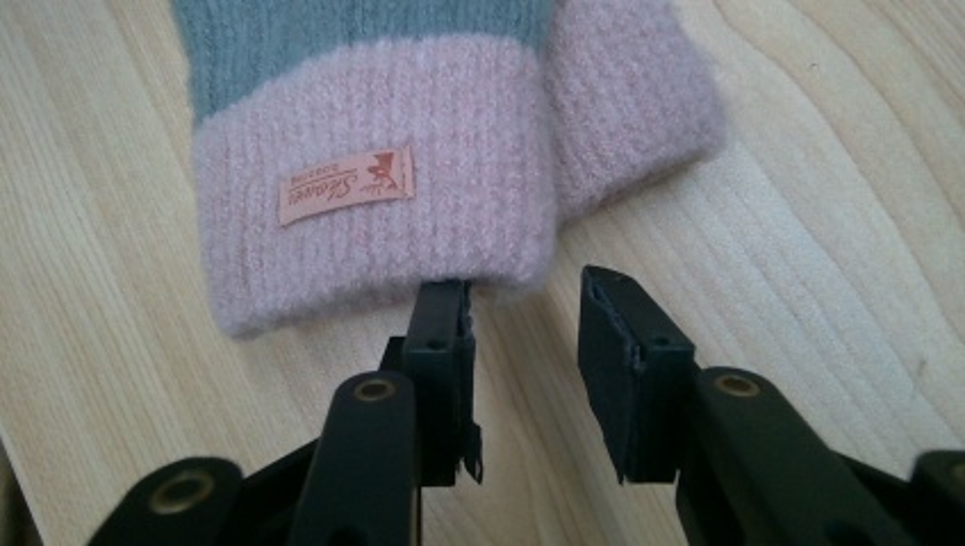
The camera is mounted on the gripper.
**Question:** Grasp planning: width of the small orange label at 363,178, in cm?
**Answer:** Looks like 1.1 centimetres.

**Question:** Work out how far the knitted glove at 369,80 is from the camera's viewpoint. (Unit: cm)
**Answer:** About 11.2 centimetres.

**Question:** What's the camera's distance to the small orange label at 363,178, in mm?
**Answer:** It's roughly 107 millimetres from the lens.

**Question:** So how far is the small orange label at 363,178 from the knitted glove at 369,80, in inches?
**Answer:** It comes to 0.9 inches.

